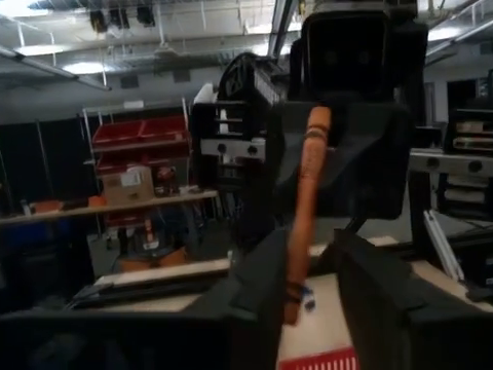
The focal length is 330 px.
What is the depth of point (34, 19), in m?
3.787
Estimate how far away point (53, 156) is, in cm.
382.5
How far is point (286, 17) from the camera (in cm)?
368.8
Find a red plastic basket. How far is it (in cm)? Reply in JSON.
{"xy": [116, 134], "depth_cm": 363.3}
